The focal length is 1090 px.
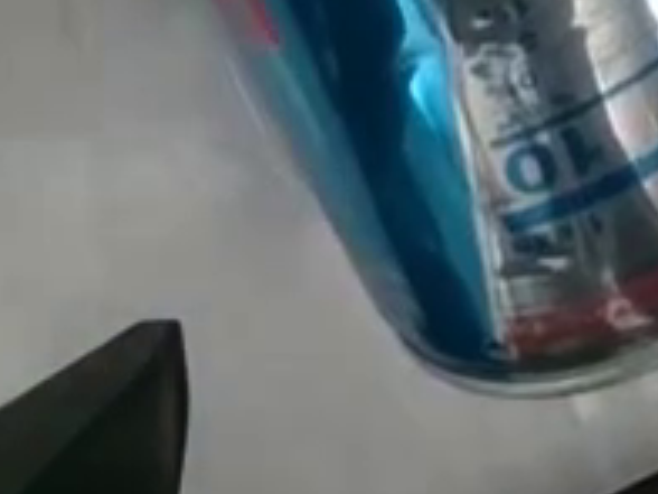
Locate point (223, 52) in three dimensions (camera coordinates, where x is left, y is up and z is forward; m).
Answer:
(0.013, 0.025, 0.137)

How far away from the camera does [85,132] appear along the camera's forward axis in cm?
13.7

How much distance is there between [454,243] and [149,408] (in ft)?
0.113

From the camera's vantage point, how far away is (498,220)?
0.346 ft

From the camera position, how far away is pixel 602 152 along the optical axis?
102 mm

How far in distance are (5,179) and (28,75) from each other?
0.014m

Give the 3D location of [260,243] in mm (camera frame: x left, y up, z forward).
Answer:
(9, 1, 149)

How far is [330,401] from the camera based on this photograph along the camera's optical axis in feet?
0.531

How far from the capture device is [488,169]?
0.103 meters

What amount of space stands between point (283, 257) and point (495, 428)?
0.047 metres

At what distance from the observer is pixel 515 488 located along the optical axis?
0.583 ft

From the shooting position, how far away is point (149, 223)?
14.3cm

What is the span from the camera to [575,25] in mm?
96

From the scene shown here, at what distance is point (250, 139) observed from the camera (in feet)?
0.467

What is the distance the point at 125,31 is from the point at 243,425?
0.196 ft

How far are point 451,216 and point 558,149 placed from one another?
1.2 cm

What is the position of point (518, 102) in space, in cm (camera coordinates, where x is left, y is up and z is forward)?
(-1.8, 1.3, 9.9)
